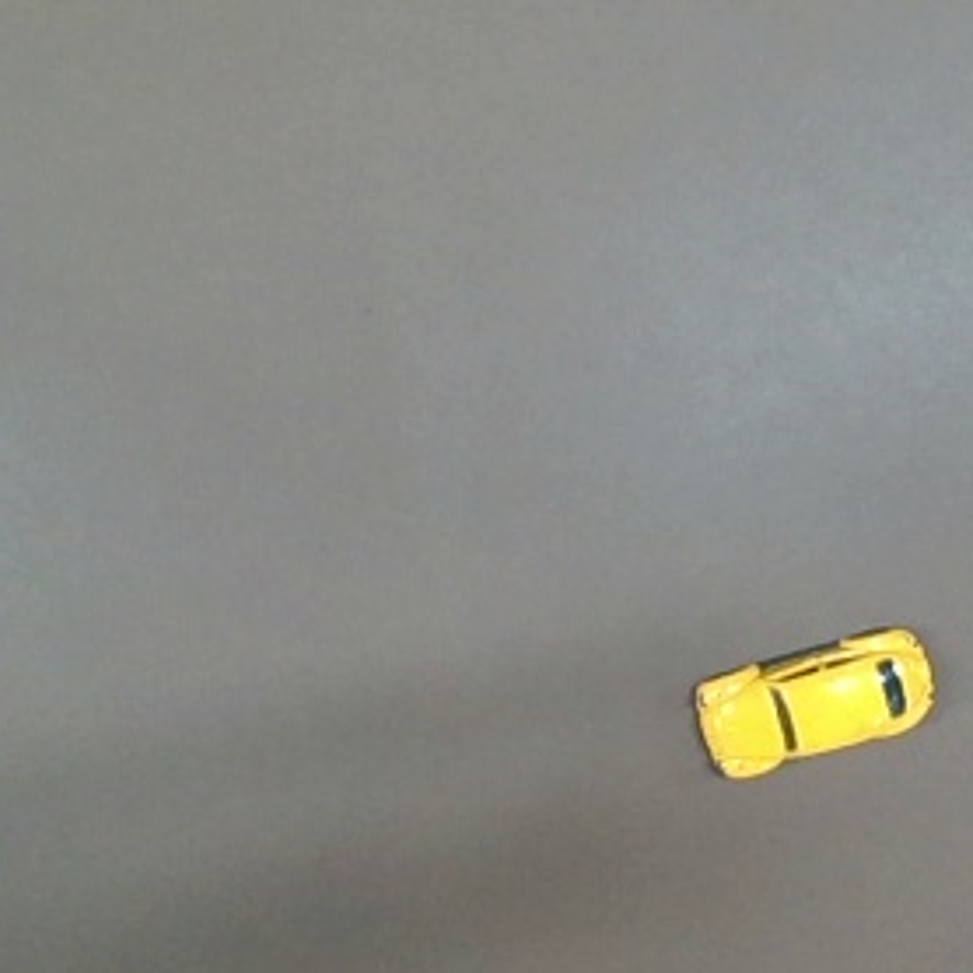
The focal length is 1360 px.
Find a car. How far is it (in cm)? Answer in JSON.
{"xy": [824, 698], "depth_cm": 60.4}
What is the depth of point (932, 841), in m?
0.63
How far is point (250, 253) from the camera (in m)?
0.63
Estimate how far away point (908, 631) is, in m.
0.63
